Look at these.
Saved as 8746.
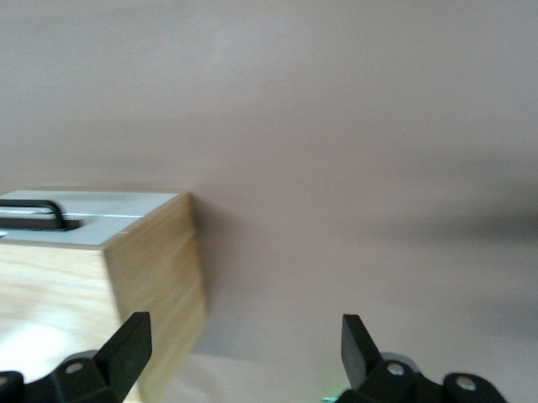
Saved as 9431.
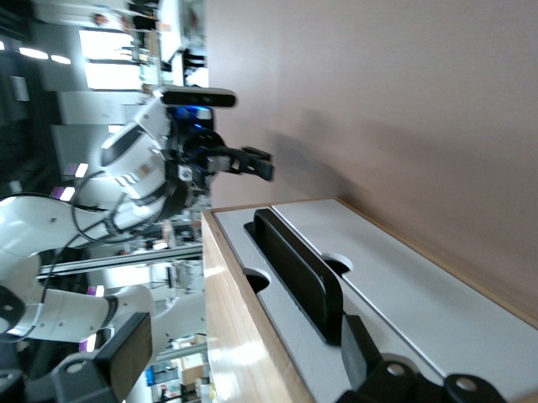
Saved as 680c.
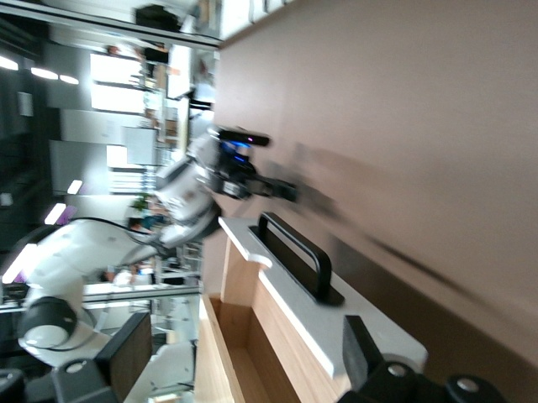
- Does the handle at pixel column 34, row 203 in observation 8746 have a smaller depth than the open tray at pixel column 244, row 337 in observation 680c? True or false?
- true
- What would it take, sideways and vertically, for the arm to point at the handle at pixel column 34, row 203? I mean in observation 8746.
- left 28.4 cm, then up 3.1 cm
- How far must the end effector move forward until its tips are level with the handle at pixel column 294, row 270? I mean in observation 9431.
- about 11.6 cm
